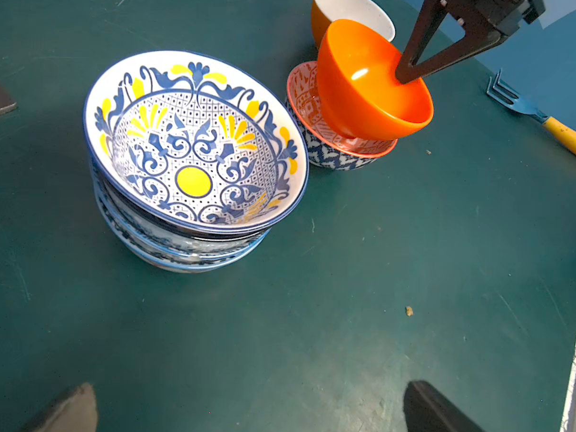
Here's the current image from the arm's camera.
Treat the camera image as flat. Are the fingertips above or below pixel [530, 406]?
above
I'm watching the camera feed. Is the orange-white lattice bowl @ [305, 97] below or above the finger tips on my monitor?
above
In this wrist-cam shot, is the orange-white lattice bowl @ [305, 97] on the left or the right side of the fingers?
right
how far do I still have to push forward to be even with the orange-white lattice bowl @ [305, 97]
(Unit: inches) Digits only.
9.7
